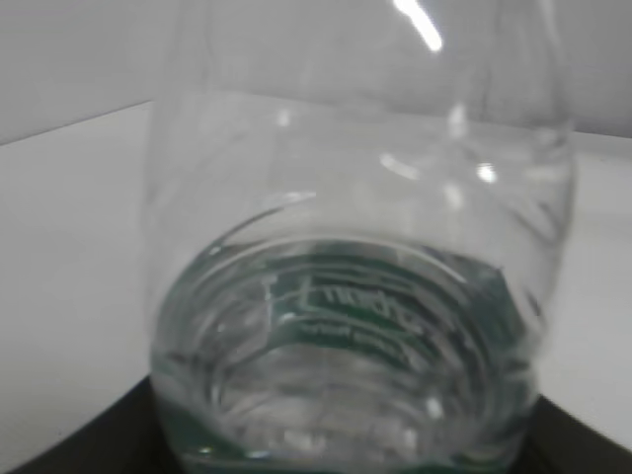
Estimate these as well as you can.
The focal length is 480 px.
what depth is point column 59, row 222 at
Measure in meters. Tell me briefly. 0.280 metres.
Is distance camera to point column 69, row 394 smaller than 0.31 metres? yes
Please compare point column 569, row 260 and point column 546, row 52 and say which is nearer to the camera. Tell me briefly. Point column 569, row 260, it seems.
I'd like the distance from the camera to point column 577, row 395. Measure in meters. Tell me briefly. Its depth is about 0.191 metres.
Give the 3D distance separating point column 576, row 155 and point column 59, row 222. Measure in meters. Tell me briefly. Straight line: 0.439 metres.
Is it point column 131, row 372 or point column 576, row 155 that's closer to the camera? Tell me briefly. Pretty sure it's point column 131, row 372.
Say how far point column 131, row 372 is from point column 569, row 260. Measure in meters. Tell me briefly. Somewhere around 0.244 metres.
